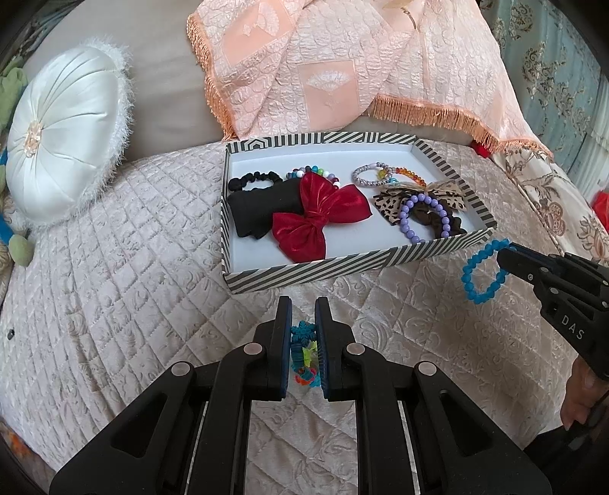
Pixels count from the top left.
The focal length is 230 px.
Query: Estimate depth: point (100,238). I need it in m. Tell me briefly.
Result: Along the camera's viewing axis, point (100,238) is 0.245 m out.
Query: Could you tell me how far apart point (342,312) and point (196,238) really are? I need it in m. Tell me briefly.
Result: The segment joining point (342,312) and point (196,238) has a length of 0.177 m.
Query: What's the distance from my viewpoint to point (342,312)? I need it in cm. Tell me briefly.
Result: Relative to the camera, point (342,312) sits at a depth of 19.7 cm.
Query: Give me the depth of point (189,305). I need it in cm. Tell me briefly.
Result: The estimated depth of point (189,305) from the camera is 19.7 cm.
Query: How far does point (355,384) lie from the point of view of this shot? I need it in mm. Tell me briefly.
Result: Seen from the camera, point (355,384) lies at a depth of 65 mm.
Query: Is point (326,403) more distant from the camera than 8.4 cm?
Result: yes
